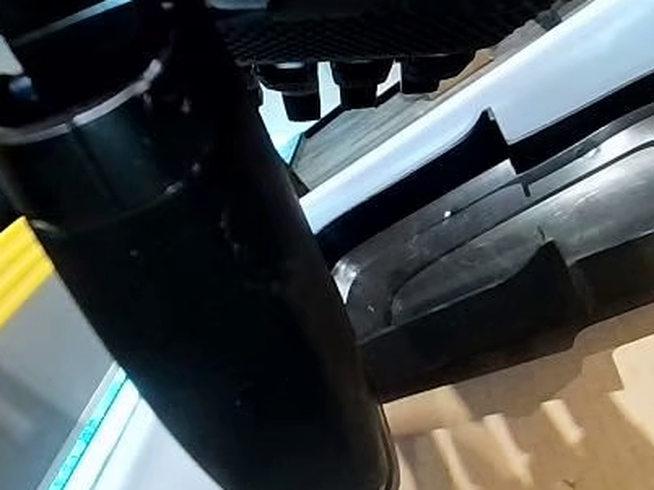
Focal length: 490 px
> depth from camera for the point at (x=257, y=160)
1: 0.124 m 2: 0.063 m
2
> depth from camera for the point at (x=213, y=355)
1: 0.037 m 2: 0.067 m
2
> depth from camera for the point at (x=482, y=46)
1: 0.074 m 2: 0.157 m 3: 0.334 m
1
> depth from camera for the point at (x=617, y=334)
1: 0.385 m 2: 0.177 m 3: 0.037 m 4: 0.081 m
2
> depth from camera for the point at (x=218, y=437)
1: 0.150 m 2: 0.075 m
2
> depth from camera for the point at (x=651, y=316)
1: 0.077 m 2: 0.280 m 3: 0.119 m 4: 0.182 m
4
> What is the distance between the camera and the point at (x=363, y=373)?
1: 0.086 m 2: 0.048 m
1
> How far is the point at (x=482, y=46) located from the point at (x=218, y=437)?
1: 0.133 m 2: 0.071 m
2
